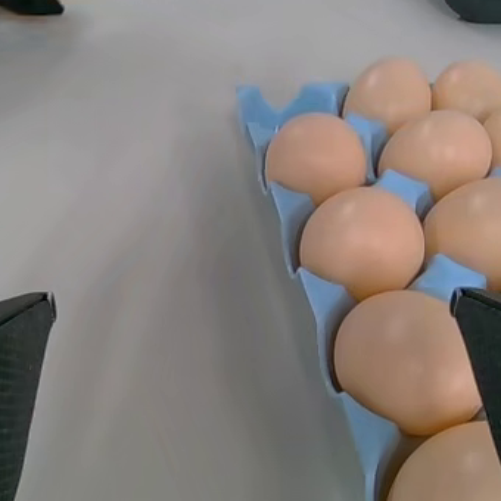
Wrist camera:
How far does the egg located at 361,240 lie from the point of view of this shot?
18.2 cm.
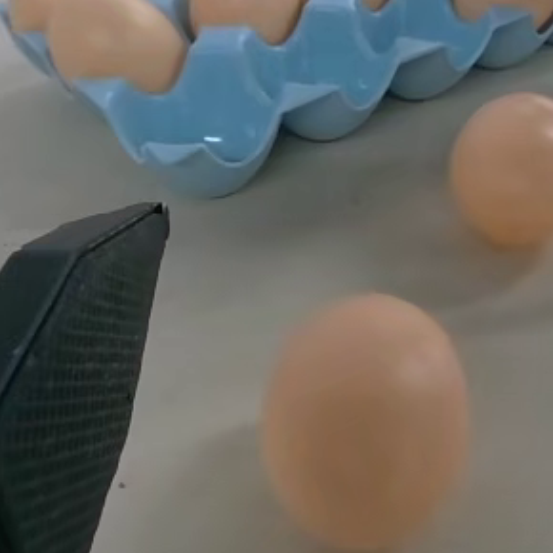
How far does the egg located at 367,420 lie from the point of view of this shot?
12.9 cm.
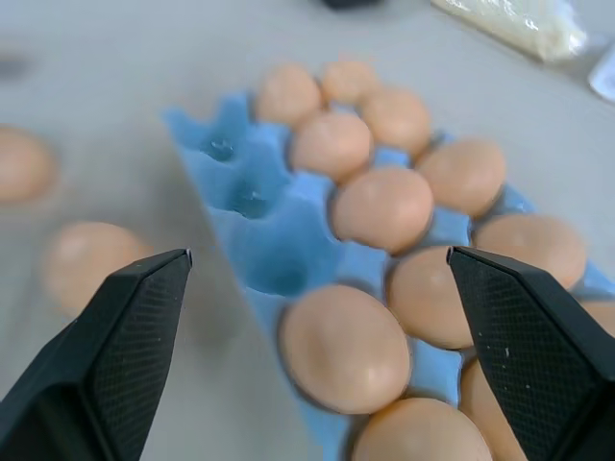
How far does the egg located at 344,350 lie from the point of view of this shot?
12.4 cm.
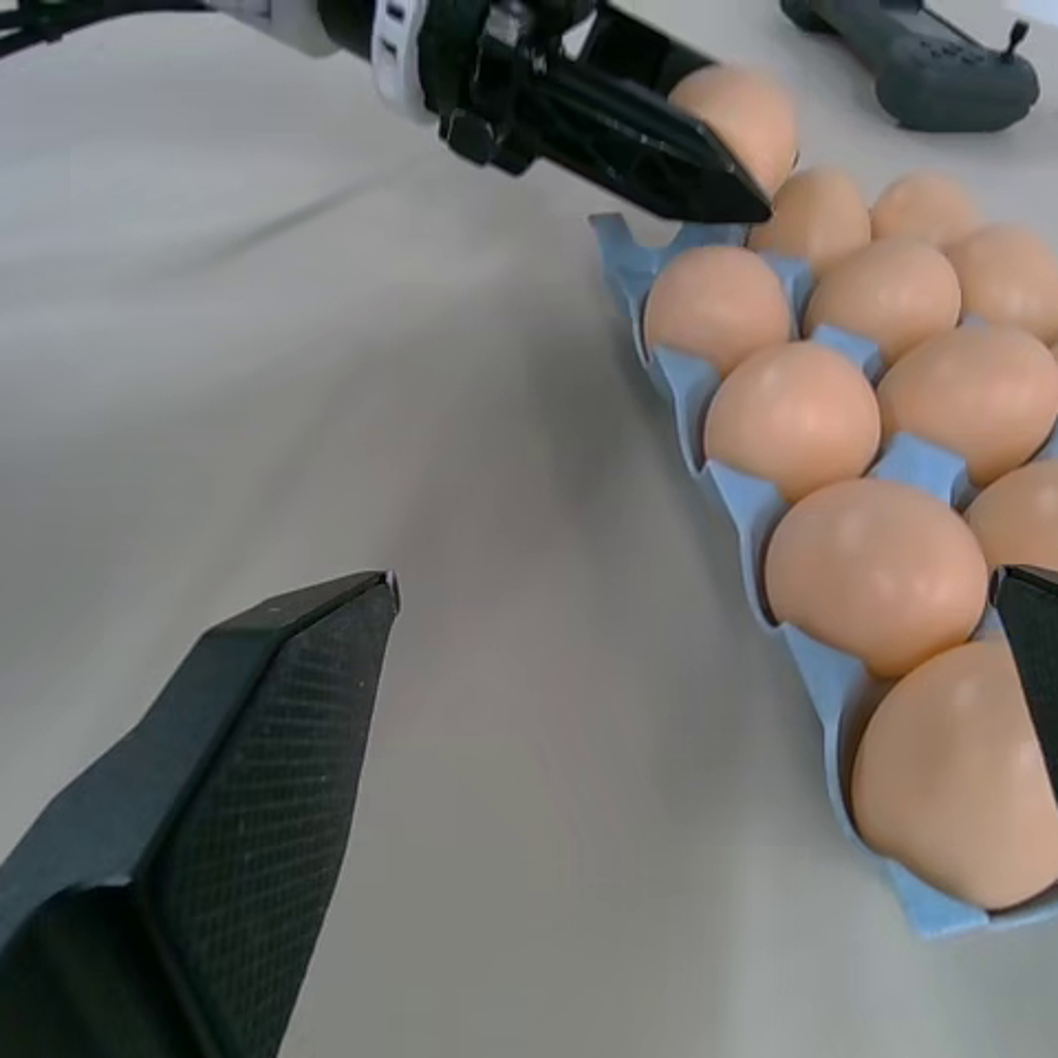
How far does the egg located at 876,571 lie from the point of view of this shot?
16.1 cm.
